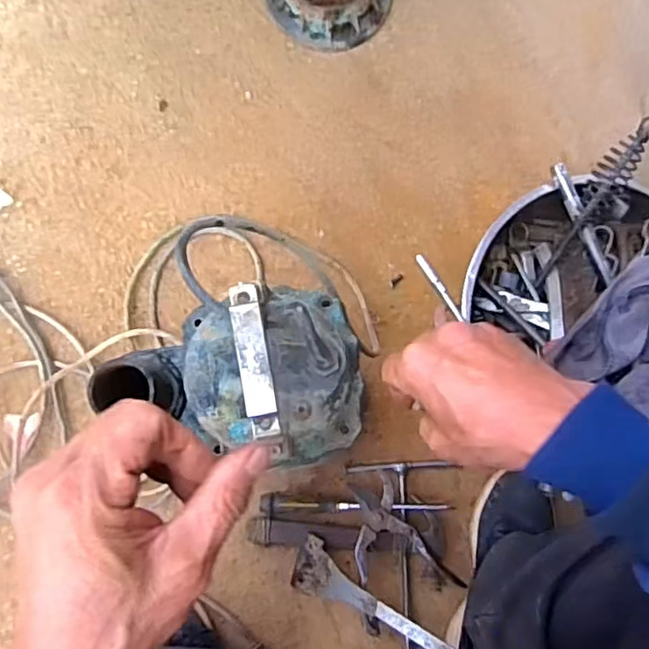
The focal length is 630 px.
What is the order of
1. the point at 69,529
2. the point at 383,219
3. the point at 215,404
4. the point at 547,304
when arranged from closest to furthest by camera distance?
the point at 69,529, the point at 215,404, the point at 547,304, the point at 383,219

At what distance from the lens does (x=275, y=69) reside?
3.146ft

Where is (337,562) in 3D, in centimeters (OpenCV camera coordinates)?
(1.7, 31.7, 81.0)

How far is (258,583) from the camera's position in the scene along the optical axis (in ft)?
2.706

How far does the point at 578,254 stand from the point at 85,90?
70.7 cm

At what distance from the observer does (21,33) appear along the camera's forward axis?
3.195 ft

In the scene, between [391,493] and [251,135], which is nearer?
[391,493]

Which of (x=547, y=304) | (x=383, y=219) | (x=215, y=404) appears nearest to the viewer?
(x=215, y=404)

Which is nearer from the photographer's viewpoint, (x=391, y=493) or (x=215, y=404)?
(x=215, y=404)

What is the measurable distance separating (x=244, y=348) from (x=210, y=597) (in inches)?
21.13

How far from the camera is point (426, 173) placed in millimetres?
921

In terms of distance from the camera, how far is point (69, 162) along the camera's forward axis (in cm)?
94.0

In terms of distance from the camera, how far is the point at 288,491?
2.750 ft

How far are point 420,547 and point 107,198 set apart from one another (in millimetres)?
644

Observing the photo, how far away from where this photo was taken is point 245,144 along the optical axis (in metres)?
0.937

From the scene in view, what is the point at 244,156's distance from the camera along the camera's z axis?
0.933 metres

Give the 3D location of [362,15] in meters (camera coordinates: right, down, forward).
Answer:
(0.055, -0.427, 0.949)

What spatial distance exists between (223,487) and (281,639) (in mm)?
641

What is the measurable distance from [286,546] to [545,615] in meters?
0.358

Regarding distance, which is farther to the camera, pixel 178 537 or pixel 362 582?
pixel 362 582

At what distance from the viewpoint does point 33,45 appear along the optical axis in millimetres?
968

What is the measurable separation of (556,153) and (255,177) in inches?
17.20

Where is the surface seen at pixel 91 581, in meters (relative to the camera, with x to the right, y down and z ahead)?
(-0.093, 0.103, 0.248)
